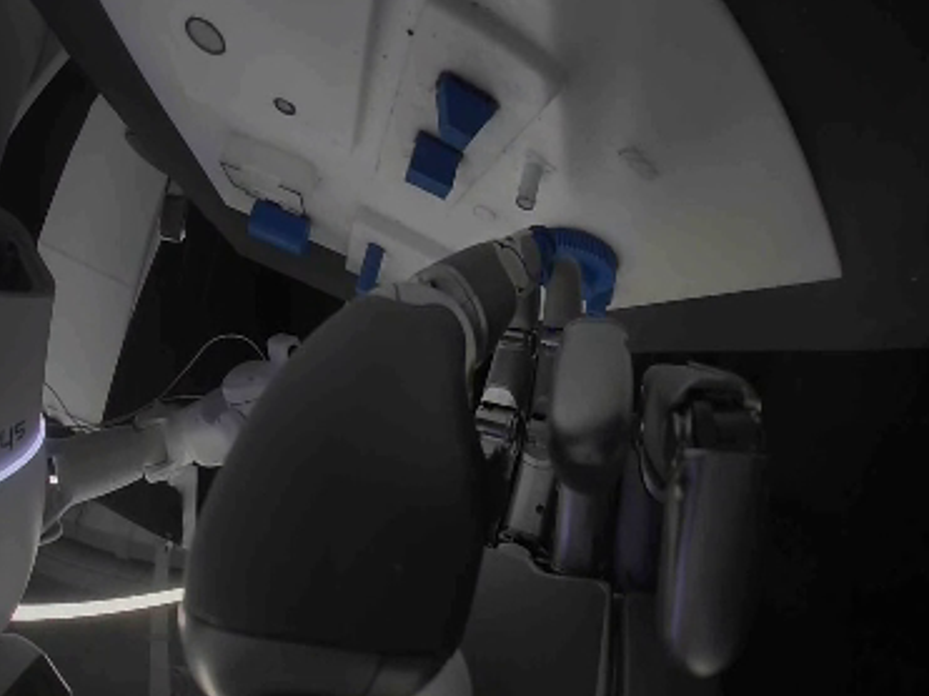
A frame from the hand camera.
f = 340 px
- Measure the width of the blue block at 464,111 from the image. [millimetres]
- 18 mm
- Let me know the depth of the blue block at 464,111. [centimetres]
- 11.0 cm
